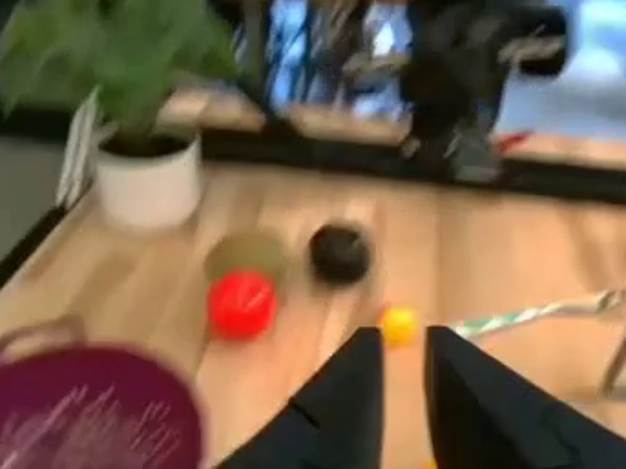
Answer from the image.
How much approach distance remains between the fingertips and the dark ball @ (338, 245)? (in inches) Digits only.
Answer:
15.4
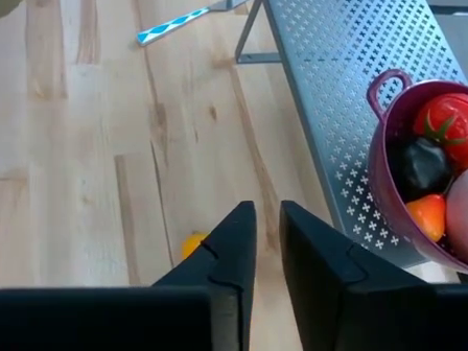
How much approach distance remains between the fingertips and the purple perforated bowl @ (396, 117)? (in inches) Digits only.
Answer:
6.4
